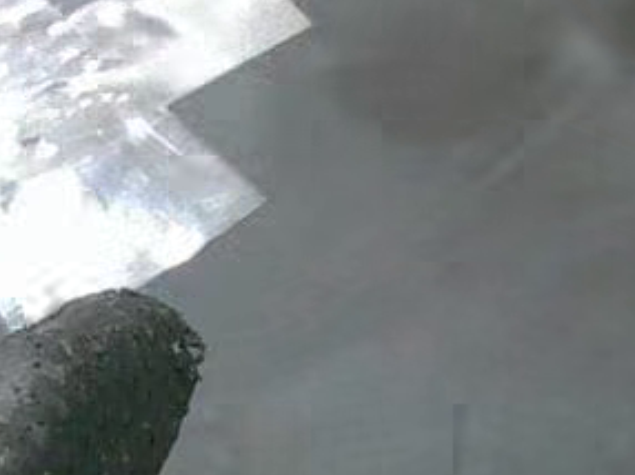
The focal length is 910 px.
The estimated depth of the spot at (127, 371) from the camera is 8.8 cm.
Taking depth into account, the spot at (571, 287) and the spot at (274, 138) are 7.9 cm apart.
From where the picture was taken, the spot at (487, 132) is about 20.5 cm away.
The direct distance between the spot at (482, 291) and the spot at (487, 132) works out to 4.5 cm.
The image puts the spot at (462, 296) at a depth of 17.7 cm.
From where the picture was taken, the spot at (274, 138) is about 21.4 cm away.
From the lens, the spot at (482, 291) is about 17.7 cm away.
